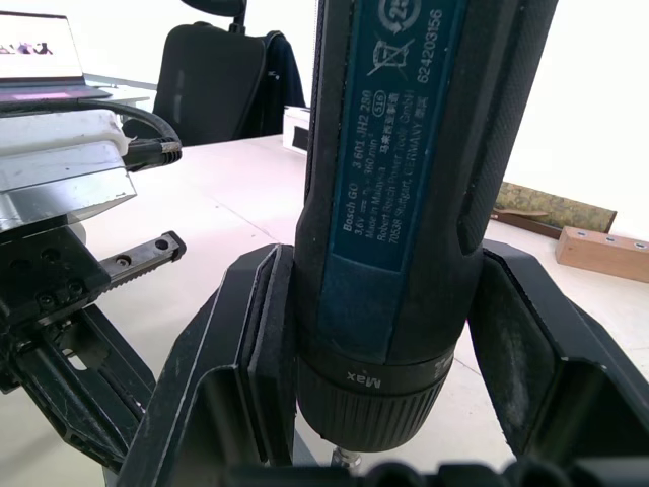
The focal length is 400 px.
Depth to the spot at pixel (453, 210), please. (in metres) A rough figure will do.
The depth is 0.06 metres.
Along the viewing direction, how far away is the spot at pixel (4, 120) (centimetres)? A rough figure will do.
Around 9 centimetres.
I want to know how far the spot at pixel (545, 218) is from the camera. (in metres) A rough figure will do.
The spot at pixel (545, 218) sits about 0.49 metres away.
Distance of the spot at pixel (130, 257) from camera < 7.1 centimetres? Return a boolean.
False
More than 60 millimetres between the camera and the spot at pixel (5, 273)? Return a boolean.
True
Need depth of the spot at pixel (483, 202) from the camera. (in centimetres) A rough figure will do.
6 centimetres or so.
